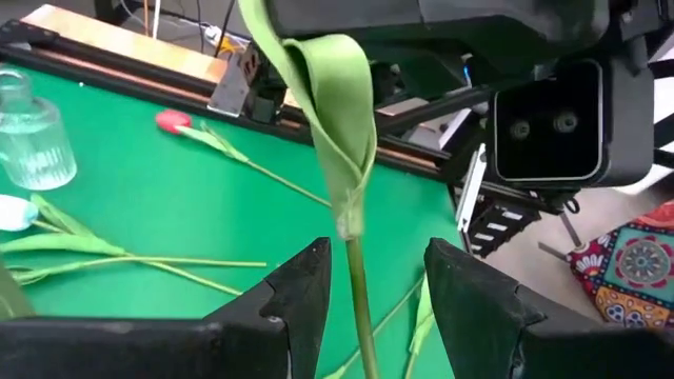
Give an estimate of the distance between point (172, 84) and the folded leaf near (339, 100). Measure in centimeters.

around 56.8 cm

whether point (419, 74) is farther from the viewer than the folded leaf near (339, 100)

yes

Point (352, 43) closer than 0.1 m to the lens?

yes

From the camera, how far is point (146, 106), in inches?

around 20.1 in

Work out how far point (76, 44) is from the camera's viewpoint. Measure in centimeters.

around 51.8 cm

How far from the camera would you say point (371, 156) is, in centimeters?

around 8.4 cm

